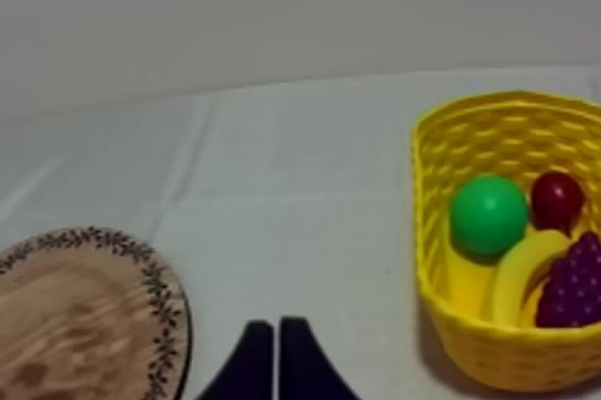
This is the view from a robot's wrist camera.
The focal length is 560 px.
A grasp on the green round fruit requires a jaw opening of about 7cm.
